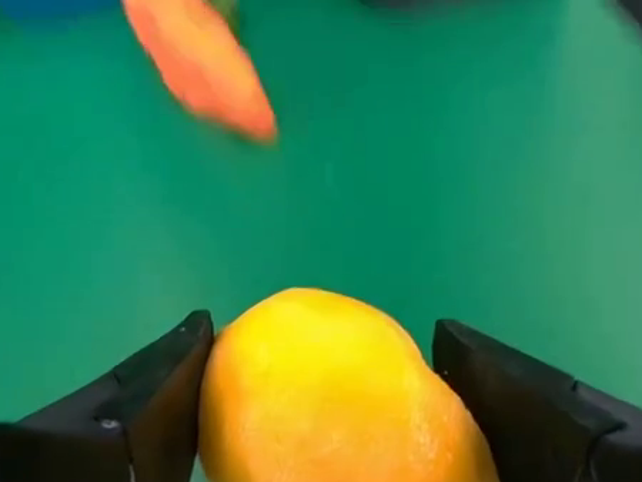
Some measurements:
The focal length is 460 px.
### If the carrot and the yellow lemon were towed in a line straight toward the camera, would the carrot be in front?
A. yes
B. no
B.

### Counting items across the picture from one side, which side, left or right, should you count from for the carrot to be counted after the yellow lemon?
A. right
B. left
A.

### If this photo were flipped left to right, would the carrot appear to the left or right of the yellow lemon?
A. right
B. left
A.

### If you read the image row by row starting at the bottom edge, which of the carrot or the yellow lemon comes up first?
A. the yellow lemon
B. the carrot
A.

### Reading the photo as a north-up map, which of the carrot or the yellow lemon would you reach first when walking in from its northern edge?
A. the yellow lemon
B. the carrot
B.

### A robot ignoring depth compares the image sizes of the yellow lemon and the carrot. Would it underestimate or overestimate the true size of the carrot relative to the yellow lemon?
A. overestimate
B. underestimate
B.

